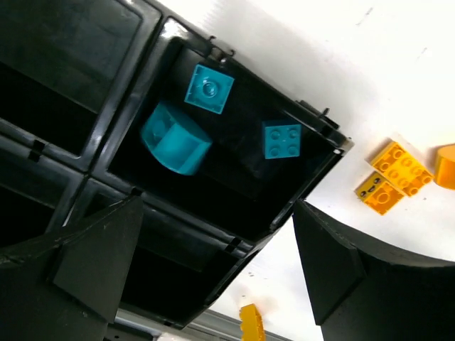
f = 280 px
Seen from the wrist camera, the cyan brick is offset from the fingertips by thirty-six millimetres left.
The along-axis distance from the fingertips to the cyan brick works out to seventy-eight millimetres.
